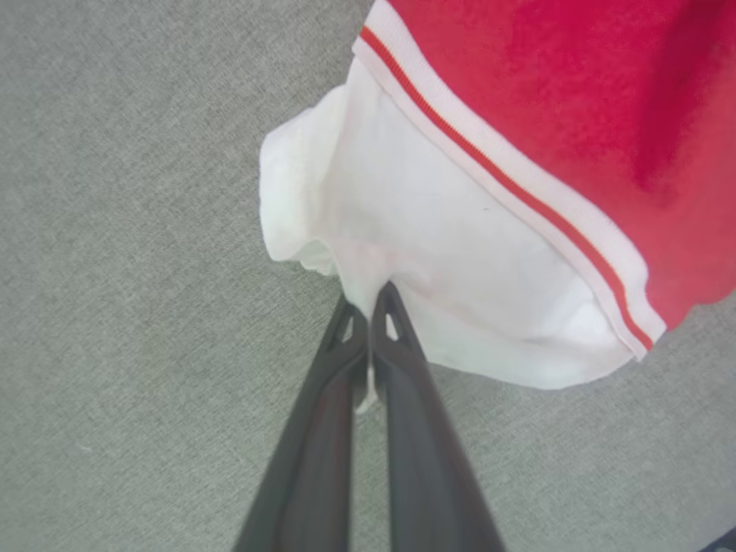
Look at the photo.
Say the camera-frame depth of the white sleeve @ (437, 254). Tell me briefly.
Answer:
13.6cm, roughly.
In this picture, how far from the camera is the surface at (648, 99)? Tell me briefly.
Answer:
12.6cm or so.
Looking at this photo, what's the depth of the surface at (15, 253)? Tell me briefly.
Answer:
16.8cm, roughly.
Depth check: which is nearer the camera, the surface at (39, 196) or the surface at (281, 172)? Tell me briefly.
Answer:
The surface at (281, 172), by the look of it.
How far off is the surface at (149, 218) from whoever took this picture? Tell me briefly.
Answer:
15.6cm.
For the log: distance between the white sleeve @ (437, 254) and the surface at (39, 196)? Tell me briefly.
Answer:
Around 17.2cm, point to point.
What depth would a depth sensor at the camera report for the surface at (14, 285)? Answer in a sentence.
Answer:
I'd say 17.0cm.
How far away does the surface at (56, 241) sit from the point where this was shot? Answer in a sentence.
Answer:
I'd estimate 16.4cm.
